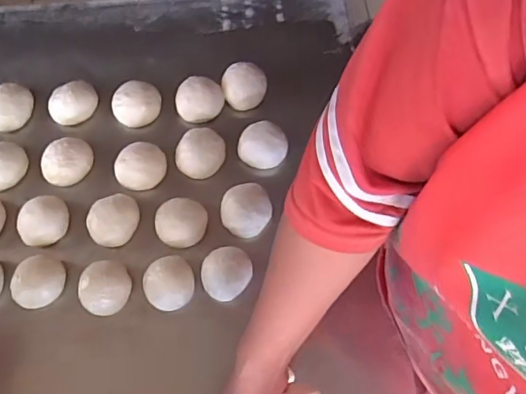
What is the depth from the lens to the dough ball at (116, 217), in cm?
69.4
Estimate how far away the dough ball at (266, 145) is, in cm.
71.1
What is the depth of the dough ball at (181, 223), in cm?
68.1
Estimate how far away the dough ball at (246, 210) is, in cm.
67.7
